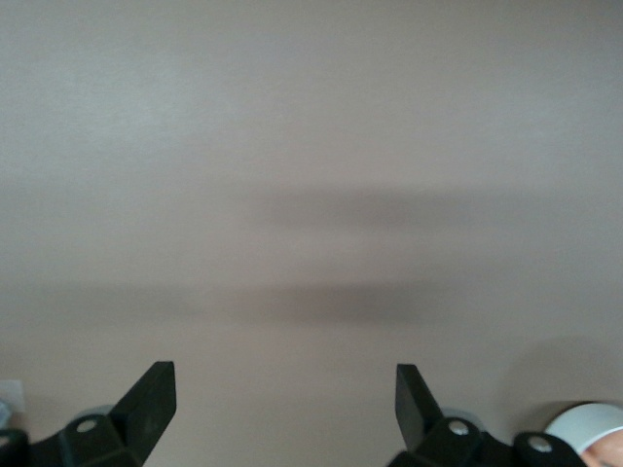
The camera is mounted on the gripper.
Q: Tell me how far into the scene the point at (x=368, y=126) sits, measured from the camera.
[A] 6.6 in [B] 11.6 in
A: [B]
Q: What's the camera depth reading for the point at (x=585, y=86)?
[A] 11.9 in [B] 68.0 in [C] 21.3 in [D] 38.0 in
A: [A]
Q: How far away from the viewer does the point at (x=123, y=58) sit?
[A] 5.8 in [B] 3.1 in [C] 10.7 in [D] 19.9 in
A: [C]
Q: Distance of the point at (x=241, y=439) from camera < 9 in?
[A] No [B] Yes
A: [A]
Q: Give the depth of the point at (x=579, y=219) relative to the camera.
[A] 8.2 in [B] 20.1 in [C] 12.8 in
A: [C]
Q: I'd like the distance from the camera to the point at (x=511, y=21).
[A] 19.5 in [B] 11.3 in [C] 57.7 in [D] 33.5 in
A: [B]
